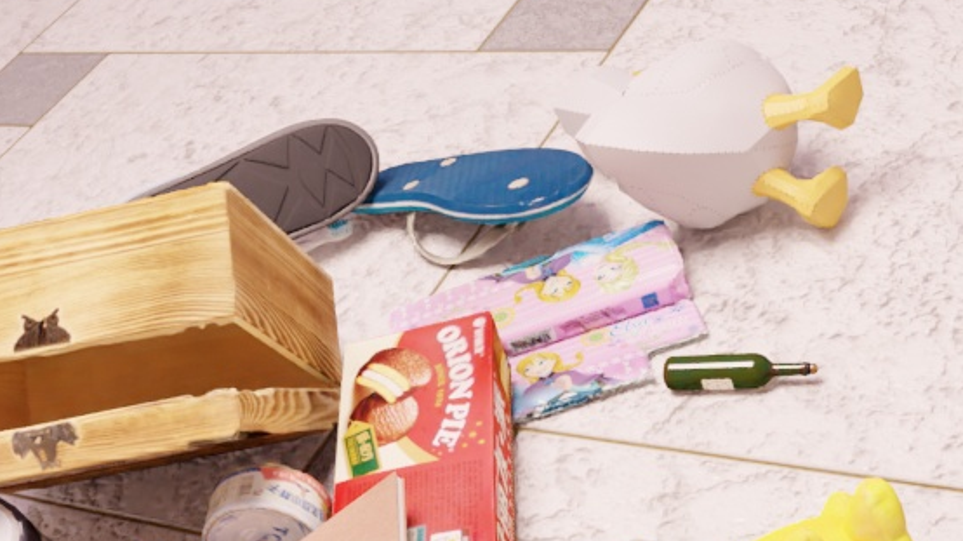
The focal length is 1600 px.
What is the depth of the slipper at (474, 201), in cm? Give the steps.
Edge pixels: (355, 212), (593, 173)
Actual span parallel to the image plane: about 20.3 cm
Span in the image = sqrt((593 - 355)^2 + (212 - 173)^2) = 241 px
Distance from the camera = focal length * actual span / span in the image = 1600 * 20.3 / 241 = 134.8 cm
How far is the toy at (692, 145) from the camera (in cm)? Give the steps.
Edge pixels: (558, 114), (858, 114)
Actual span parallel to the image plane: about 23.3 cm
Span in the image = 858 - 558 = 300 px
Distance from the camera = focal length * actual span / span in the image = 1600 * 23.3 / 300 = 124.3 cm
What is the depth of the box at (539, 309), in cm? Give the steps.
Edge pixels: (395, 329), (673, 237)
Actual span parallel to the image plane: about 22.0 cm
Span in the image = sqrt((673 - 395)^2 + (329 - 237)^2) = 293 px
Distance from the camera = focal length * actual span / span in the image = 1600 * 22.0 / 293 = 120.1 cm
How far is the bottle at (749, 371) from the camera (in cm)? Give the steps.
Edge pixels: (662, 374), (817, 370)
Actual span parallel to the image plane: about 10.8 cm
Span in the image = sqrt((817 - 662)^2 + (374 - 370)^2) = 155 px
Distance from the camera = focal length * actual span / span in the image = 1600 * 10.8 / 155 = 111.5 cm
